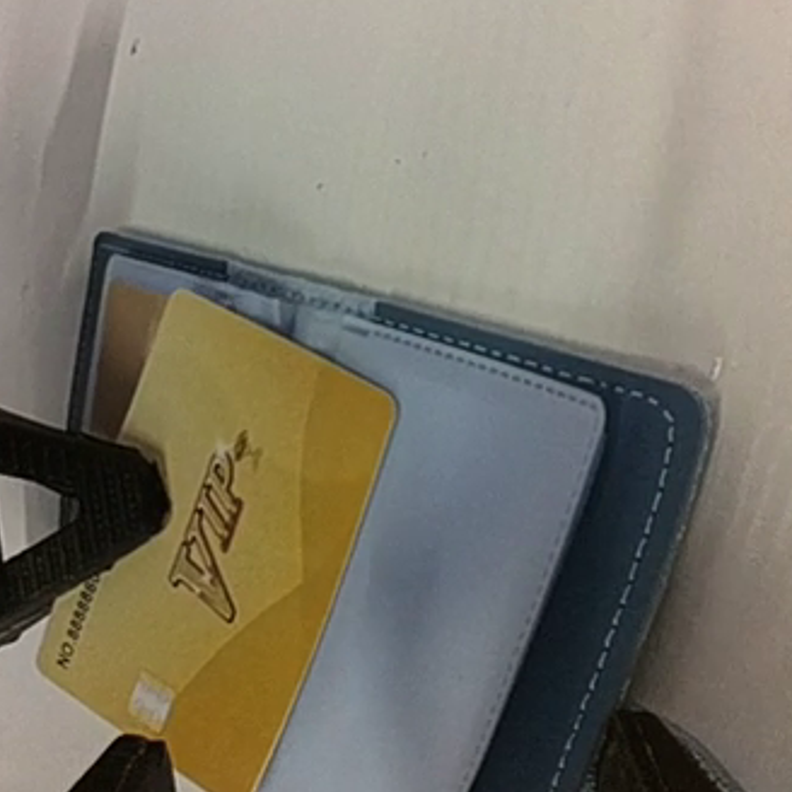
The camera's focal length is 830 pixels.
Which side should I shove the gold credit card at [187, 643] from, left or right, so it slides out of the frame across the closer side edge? Right
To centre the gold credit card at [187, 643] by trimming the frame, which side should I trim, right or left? Right
